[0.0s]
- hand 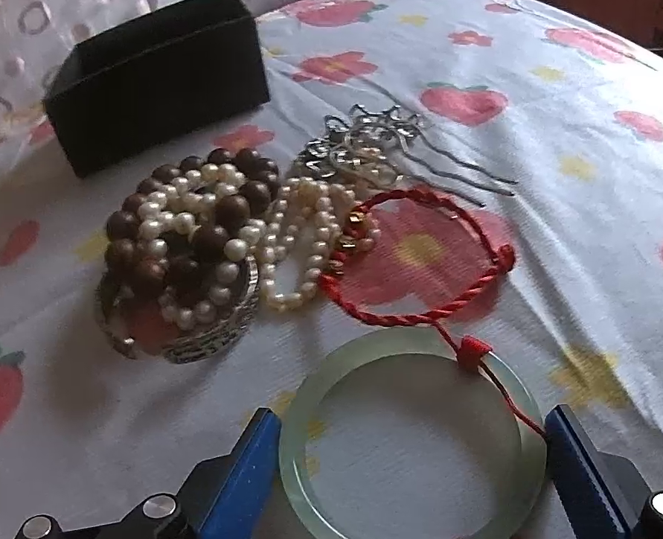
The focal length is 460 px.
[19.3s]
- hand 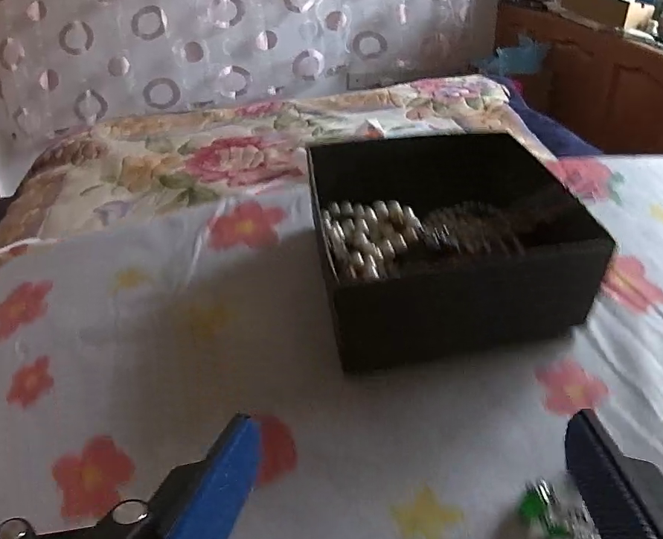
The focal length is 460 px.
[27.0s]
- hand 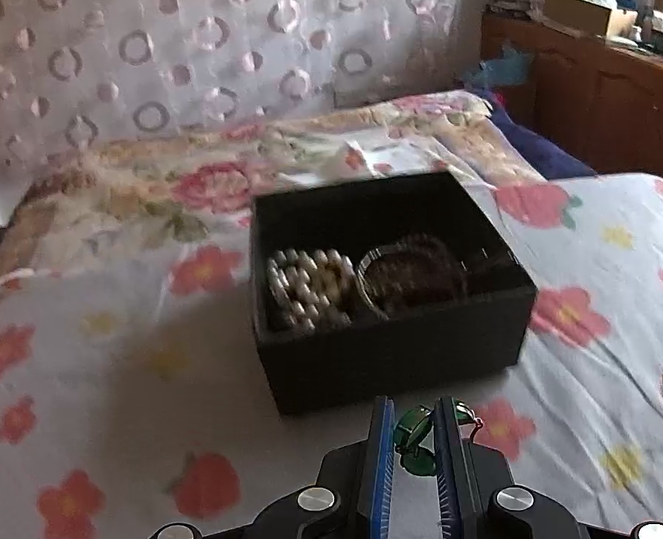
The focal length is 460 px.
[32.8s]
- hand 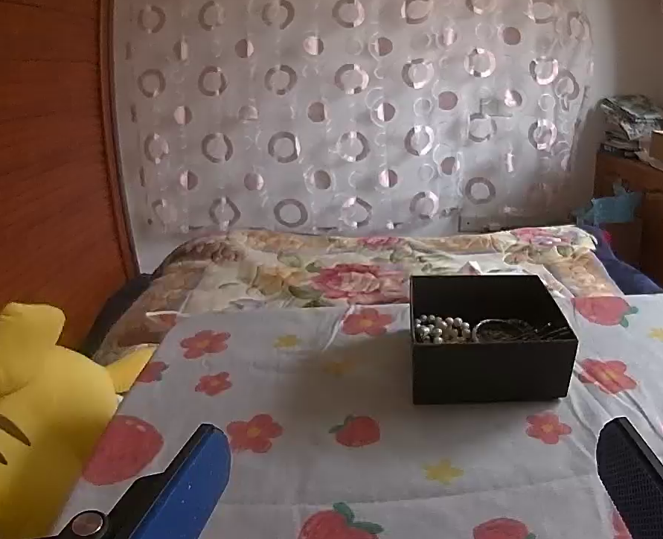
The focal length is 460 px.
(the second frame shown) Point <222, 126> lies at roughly 116.6cm from the camera.
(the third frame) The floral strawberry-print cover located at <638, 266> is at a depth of 27.9cm.
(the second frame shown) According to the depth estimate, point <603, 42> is 132.0cm from the camera.
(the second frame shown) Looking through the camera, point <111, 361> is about 21.7cm away.
